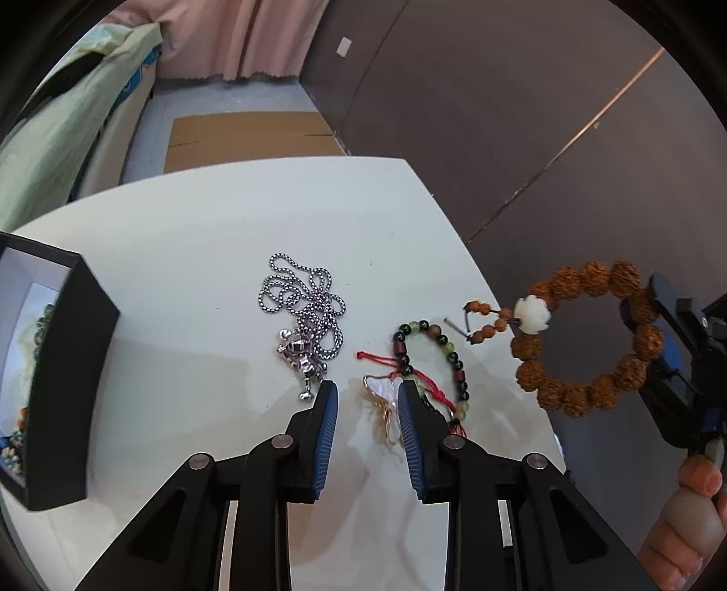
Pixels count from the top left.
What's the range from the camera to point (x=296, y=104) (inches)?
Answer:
39.2 inches.
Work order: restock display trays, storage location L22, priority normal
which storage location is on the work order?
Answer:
L22
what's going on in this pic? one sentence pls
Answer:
A gripper with blue-lined jaws is over a white table with a metal bead chain and a beaded bracelet on it, while a second gripper at the right holds up a bracelet of rough brown beads.
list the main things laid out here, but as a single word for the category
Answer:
Jewelry
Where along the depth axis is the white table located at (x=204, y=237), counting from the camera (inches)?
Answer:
5.9 inches.
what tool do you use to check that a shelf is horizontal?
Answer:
A spirit level
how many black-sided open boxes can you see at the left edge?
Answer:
Just one
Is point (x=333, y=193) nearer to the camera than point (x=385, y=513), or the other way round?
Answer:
Point (x=385, y=513).
